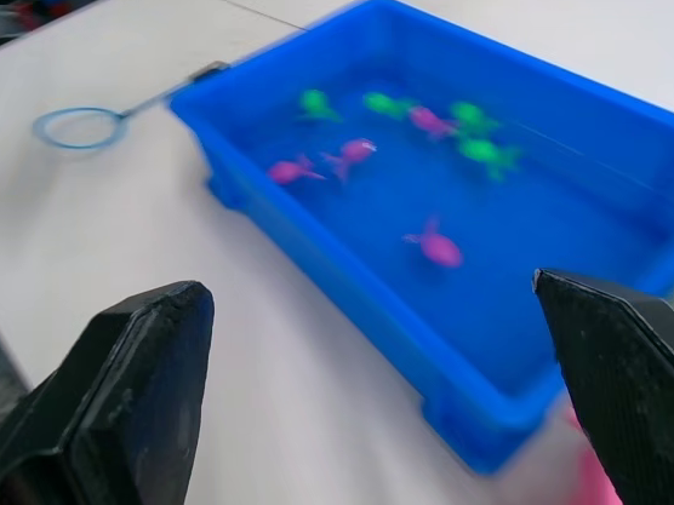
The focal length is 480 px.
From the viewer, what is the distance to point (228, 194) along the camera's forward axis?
0.353 m

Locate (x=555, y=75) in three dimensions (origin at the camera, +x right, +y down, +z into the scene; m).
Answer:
(0.139, -0.113, 0.298)

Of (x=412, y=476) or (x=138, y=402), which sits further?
(x=412, y=476)

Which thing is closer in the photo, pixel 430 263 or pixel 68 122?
pixel 430 263

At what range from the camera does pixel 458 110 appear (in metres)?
0.363

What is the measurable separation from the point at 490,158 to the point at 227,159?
0.601ft

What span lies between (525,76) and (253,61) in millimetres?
187

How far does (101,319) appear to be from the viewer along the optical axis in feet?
0.239

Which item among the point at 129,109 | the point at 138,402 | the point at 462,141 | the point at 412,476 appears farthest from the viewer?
the point at 129,109

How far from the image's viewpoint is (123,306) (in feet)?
0.260

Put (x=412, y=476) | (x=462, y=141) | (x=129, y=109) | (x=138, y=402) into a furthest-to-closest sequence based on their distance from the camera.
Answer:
(x=129, y=109) > (x=462, y=141) > (x=412, y=476) > (x=138, y=402)

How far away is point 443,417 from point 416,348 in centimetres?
6.9

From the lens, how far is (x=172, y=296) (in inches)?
3.24

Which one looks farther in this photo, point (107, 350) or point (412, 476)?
point (412, 476)

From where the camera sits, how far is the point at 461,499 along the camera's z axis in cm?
23.1

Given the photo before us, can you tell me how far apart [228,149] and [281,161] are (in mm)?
71

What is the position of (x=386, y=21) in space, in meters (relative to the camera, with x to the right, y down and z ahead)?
(0.039, -0.183, 0.373)

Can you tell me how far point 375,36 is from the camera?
374 millimetres

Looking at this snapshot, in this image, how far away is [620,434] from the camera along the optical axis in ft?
0.232

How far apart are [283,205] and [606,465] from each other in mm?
207

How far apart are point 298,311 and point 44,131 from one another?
37.4 cm

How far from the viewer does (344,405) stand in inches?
10.67

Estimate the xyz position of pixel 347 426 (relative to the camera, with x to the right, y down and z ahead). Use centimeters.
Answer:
(0.6, 9.7, 26.4)
